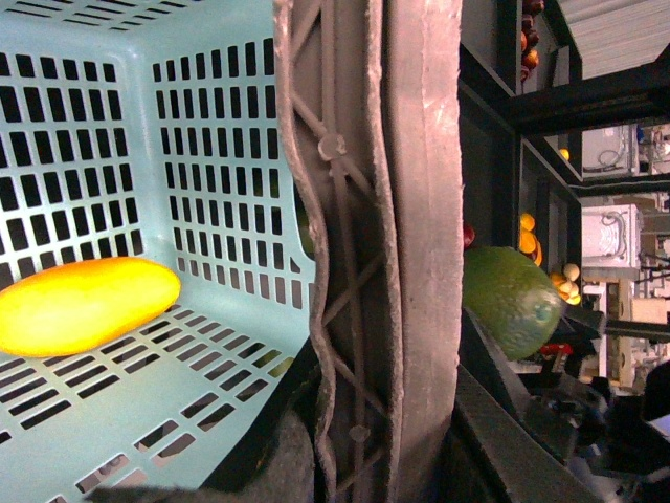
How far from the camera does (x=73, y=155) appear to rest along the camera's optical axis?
0.292 m

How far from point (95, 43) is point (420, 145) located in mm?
303

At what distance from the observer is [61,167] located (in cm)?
28.7

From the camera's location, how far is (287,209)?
0.291m

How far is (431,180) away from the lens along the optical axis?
71mm

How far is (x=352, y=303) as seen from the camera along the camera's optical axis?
0.072 m

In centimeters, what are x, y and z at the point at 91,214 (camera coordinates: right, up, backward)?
(-18.1, 3.2, -30.9)

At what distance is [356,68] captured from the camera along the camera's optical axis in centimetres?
6.9

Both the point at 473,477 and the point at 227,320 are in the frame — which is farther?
the point at 227,320

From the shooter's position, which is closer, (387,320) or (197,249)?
(387,320)

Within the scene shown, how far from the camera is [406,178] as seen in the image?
70 millimetres

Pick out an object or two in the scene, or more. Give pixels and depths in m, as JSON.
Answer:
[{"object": "mango", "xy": [84, 304], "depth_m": 0.272}]

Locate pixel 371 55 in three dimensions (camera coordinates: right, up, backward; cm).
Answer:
(0.6, 3.2, -6.6)

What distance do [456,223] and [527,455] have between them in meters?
0.039

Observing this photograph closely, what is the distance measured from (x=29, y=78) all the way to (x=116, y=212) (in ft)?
0.338

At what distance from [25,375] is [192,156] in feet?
0.603

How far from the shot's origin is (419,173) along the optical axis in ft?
0.231
